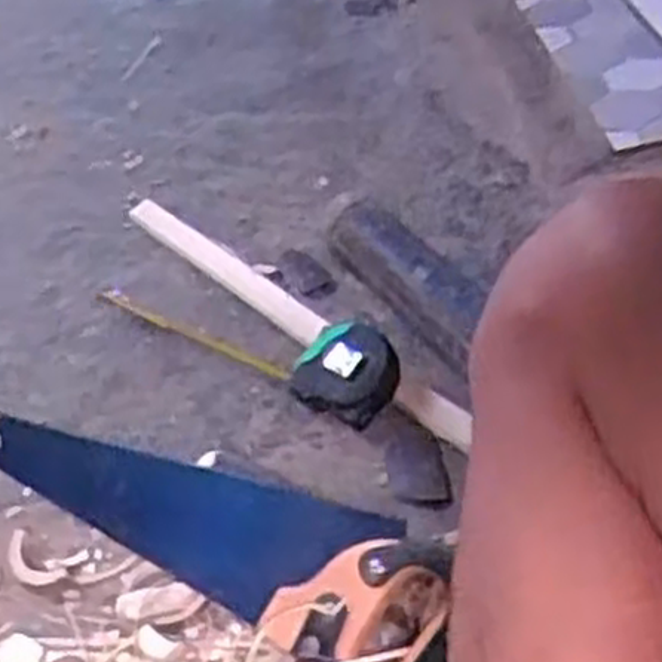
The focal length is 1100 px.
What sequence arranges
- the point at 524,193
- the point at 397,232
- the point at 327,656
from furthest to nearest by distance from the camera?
the point at 524,193
the point at 397,232
the point at 327,656

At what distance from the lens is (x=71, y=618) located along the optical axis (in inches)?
30.71

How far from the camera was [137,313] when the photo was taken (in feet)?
3.341

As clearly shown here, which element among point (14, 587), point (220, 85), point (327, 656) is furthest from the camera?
point (220, 85)

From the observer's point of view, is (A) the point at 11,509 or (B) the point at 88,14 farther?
(B) the point at 88,14

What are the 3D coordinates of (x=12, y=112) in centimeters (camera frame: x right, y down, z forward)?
(-38.3, -26.3, 128.3)

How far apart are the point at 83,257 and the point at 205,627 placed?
0.484 meters

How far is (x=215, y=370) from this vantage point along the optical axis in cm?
95.8

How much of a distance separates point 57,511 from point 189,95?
66.1cm

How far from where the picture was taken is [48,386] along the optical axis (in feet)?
3.151

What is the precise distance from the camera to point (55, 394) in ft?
3.141

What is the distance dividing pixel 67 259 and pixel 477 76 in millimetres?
572

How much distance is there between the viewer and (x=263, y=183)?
121.4 cm

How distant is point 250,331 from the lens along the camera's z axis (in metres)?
1.019

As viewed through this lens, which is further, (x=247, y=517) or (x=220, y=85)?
(x=220, y=85)

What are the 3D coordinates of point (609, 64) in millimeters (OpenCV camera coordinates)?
(331, -319, 1331)

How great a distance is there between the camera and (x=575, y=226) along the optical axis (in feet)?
1.602

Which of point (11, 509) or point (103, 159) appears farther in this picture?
point (103, 159)

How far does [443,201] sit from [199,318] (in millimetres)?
319

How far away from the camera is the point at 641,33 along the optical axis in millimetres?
1374

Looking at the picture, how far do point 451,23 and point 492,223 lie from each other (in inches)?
18.68

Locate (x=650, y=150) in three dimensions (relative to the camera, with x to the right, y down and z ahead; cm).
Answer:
(33.9, -19.3, 119.5)

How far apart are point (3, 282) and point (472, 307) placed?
19.13 inches
